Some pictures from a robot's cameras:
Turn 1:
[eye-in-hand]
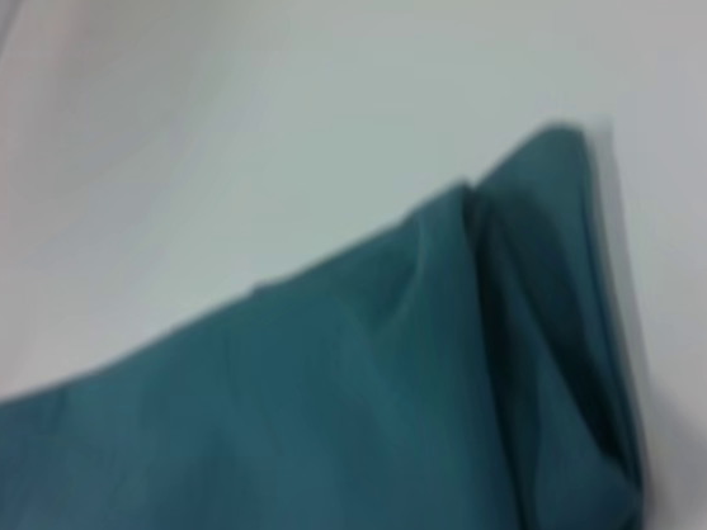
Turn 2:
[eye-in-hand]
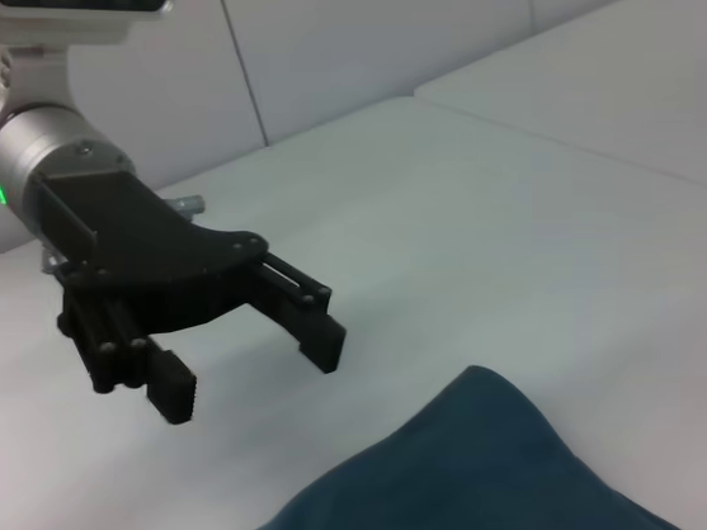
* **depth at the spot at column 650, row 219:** 539 millimeters
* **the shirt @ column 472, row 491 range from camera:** 339 millimeters
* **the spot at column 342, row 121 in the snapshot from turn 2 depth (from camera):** 913 millimeters
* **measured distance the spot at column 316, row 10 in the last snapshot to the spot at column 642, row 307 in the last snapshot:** 562 millimeters
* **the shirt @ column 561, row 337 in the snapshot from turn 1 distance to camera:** 270 millimeters
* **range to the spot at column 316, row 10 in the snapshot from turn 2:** 873 millimeters
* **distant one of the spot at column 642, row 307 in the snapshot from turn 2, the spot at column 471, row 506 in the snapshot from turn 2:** the spot at column 642, row 307 in the snapshot from turn 2
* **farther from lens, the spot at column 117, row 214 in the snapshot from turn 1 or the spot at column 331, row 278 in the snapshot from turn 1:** the spot at column 117, row 214 in the snapshot from turn 1
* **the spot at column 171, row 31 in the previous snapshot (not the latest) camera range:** 705 millimeters
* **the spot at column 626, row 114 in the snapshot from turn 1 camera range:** 305 millimeters
